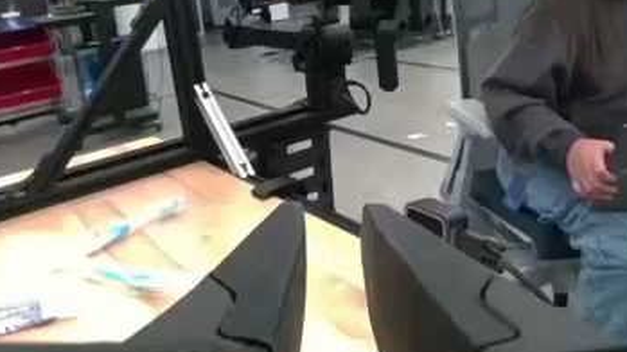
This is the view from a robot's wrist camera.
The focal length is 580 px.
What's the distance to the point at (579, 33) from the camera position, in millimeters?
1043 mm
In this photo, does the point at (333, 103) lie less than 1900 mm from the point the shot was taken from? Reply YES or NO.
YES
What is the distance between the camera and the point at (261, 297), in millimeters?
71 mm
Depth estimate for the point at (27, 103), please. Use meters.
3.57 m
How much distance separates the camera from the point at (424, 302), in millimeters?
73 mm
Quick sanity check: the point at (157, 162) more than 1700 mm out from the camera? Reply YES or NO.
NO
